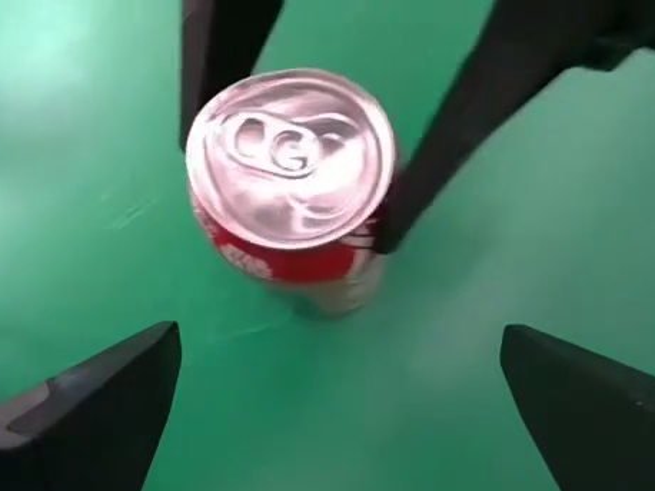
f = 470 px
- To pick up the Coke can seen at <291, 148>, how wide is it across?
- 5.1 cm
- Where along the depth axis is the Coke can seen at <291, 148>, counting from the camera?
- 12.3 cm
